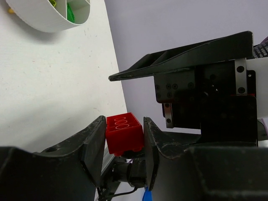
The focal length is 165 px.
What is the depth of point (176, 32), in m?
0.641
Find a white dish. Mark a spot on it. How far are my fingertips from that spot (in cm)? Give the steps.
Where the fingertips would meet: at (124, 120), depth ≈ 14.9 cm
White dish: at (42, 24), depth ≈ 29.3 cm
Forward = object depth − fingertip depth = 29.3 − 14.9 = 14.4 cm
Right of the fingertips ≈ -15.4 cm
Down from the fingertips ≈ -15.7 cm
Straight-line distance = √(forward² + right² + down²) = √(14.4² + (-15.4)² + (-15.7)²) = 26.3 cm
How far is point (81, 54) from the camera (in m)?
0.466
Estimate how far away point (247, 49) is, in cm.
13.3
